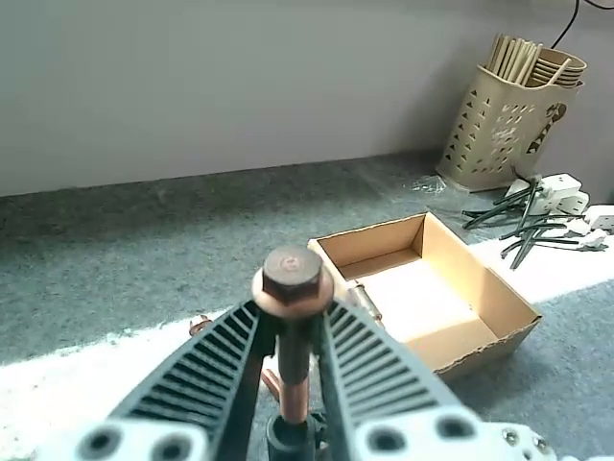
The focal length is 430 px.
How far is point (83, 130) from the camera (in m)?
0.438
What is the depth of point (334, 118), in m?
0.569
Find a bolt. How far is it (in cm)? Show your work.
Pixel: (293, 268)
Edge pixels: (287, 304), (294, 246)
Apparent size = √((294 − 287)² + (304 − 246)²) = 58 px
Real size ≈ 1.7 cm
Depth = focal length × real size / apparent size = 430 × 1.7 / 58 = 12.6 cm
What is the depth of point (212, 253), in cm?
43.1
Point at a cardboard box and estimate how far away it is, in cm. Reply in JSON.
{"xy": [444, 304], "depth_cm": 42.9}
